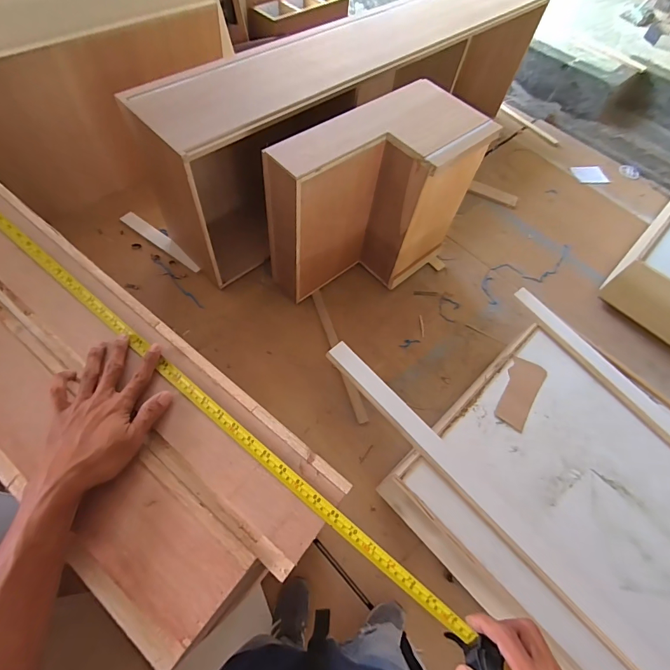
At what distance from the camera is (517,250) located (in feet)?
6.625

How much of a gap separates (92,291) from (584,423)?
4.726ft

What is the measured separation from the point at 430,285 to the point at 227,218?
1002 millimetres

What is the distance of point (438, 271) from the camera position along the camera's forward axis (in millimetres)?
1807

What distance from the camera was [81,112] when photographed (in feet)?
4.824

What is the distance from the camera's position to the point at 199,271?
1665mm

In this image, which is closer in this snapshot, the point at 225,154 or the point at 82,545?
the point at 82,545

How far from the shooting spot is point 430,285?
1.787m

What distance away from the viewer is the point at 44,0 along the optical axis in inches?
56.98

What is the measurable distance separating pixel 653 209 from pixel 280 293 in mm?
2206

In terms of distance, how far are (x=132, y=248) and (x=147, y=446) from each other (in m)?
1.545

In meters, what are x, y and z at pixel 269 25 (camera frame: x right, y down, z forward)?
(-0.388, -1.814, 2.180)

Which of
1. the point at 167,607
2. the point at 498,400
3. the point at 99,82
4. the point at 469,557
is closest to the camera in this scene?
the point at 167,607

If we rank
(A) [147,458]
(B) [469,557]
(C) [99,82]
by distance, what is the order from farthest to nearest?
1. (C) [99,82]
2. (B) [469,557]
3. (A) [147,458]

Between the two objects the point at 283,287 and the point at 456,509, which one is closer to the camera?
the point at 456,509

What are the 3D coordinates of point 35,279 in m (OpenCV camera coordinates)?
(-0.424, -0.079, 0.521)

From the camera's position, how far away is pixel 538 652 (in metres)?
0.338

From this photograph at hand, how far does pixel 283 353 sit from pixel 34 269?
102.1 centimetres

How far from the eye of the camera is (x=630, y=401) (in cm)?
126.2

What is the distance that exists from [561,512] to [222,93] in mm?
1559

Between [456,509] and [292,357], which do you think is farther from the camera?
[292,357]

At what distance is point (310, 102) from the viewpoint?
1.245 m

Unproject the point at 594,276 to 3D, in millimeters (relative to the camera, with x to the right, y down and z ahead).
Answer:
(1286, -292, 1857)
